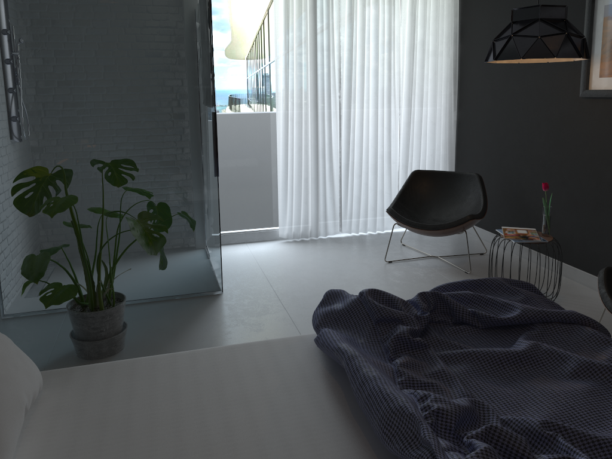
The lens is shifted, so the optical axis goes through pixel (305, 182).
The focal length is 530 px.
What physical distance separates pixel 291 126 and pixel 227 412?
3446 millimetres

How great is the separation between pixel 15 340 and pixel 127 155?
4.13ft

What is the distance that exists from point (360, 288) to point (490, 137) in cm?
198

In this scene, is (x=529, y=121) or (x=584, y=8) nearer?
(x=584, y=8)

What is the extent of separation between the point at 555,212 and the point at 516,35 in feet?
5.16

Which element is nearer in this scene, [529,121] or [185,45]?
[185,45]

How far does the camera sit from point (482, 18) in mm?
4773

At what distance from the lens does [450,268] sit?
4.20 meters

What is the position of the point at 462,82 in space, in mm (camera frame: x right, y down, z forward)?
(1524, -972, 5149)

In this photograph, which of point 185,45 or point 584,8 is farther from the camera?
point 584,8

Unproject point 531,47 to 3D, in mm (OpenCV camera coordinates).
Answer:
(1302, -781, 3056)

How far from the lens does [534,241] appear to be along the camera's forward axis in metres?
3.35

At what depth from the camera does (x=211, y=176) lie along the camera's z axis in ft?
11.7

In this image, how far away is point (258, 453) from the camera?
1432mm

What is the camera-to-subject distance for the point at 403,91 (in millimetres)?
5123

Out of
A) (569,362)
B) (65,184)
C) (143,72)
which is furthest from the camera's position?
(143,72)

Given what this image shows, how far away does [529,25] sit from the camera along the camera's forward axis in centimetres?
313

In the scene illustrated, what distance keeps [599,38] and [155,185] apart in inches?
123

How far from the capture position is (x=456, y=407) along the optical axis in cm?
137

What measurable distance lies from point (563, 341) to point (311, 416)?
89 centimetres

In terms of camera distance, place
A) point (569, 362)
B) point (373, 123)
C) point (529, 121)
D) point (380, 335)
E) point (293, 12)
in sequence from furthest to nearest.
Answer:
point (373, 123)
point (293, 12)
point (529, 121)
point (380, 335)
point (569, 362)

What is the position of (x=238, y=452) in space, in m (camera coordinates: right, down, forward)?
(-0.18, 0.74, 1.44)

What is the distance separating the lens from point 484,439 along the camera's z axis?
1225 millimetres
